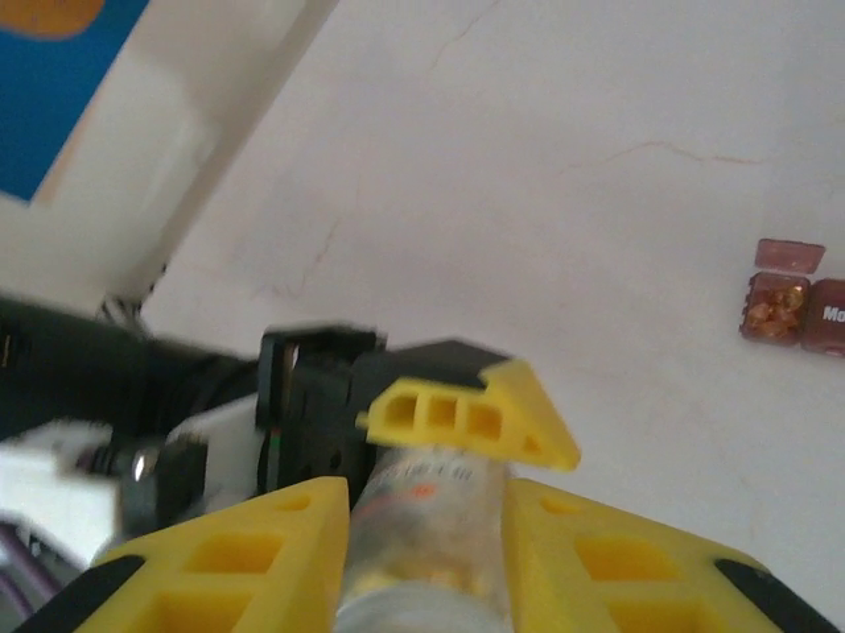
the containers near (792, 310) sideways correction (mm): right: 199
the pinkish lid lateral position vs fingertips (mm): right: 184
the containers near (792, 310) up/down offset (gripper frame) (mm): down: 50
